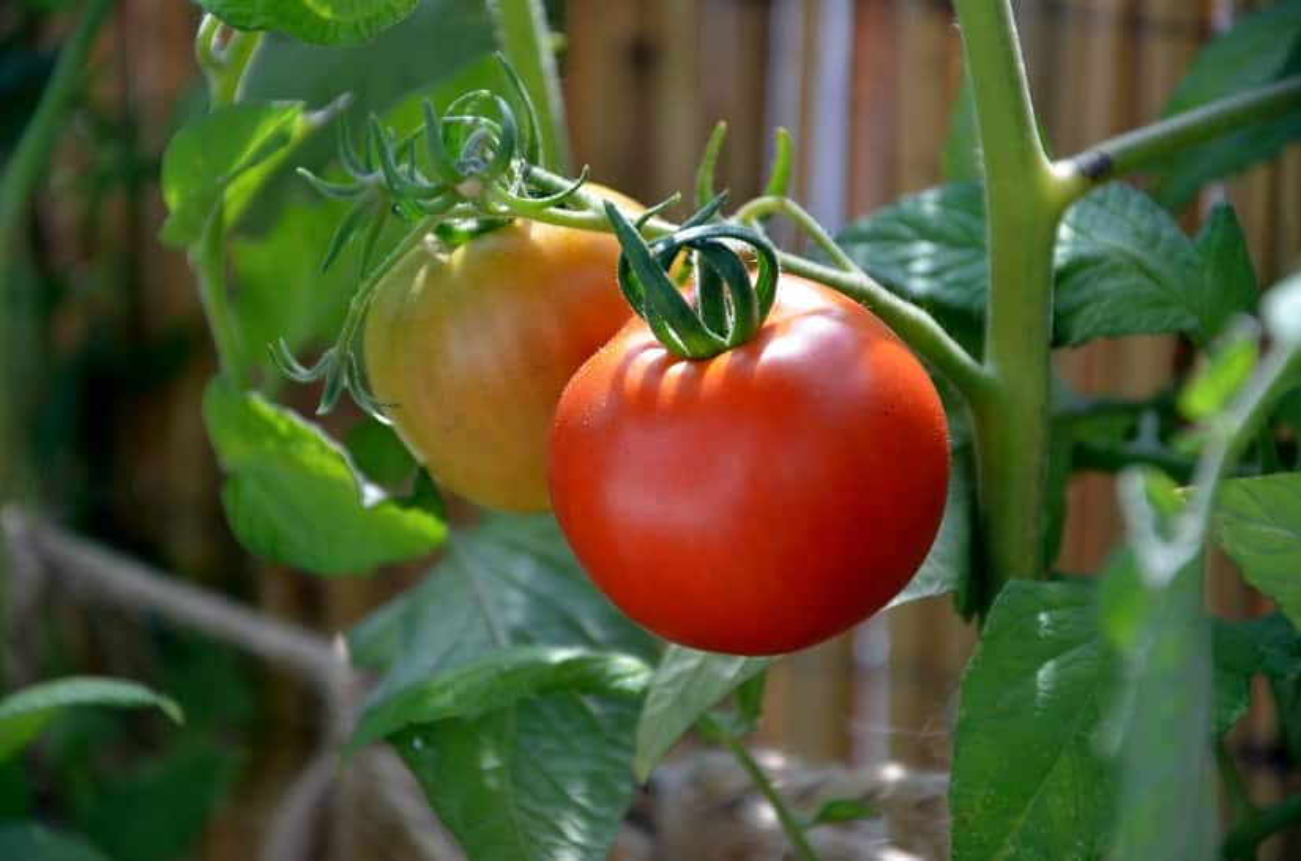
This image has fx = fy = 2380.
Between the green branch at (809, 268) and the green leaf at (519, 734), which is at greater depth?
1) the green branch
2) the green leaf
Answer:
2
Estimate the distance between the camera and the ripening yellow tomato at (491, 350).
1) 0.214 m
2) 0.438 m
Answer:
2
What's the camera depth reading for the small green leaflet at (305, 492)?
1) 0.114 m
2) 0.515 m
3) 0.242 m
4) 1.094 m
Answer:
2
depth of the red tomato at (754, 477)
1) 0.219 m
2) 0.653 m
3) 0.378 m
4) 0.127 m
Answer:
3
Distance to the point at (805, 491) exceeds distance to the point at (1122, 604) by how much?
1) 0.244 m
2) 0.420 m
3) 0.082 m
4) 0.142 m
Answer:
3
checking depth order, the point at (1024, 685) or the point at (473, 727) nearer the camera?
1) the point at (473, 727)
2) the point at (1024, 685)
Answer:
2
